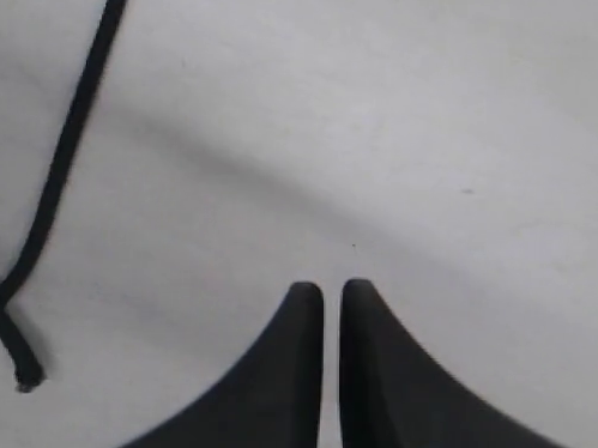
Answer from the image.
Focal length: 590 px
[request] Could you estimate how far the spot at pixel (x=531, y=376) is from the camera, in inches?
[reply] 11.3 inches
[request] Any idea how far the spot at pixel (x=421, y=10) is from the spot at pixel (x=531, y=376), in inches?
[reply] 7.0 inches
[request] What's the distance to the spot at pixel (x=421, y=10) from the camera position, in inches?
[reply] 9.5 inches
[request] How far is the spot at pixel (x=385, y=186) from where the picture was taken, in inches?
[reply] 10.0 inches
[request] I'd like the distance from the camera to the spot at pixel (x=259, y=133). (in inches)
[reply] 9.5 inches
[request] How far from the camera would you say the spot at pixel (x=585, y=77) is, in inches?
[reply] 10.2 inches
